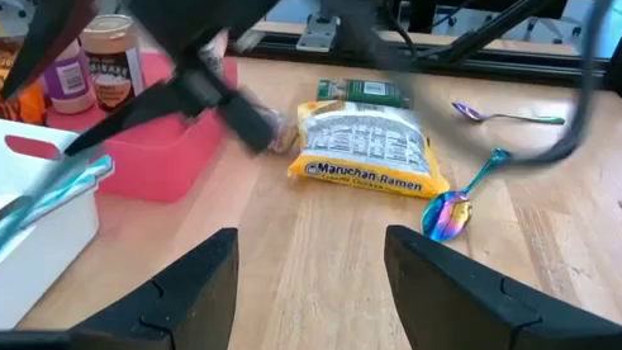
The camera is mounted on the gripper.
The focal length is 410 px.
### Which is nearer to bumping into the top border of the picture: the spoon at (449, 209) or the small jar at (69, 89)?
the small jar

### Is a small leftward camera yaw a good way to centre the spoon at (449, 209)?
no

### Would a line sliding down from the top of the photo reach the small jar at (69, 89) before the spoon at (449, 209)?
yes

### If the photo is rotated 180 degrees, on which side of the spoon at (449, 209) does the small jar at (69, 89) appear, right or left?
right

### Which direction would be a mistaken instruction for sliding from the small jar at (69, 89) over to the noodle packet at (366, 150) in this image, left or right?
left

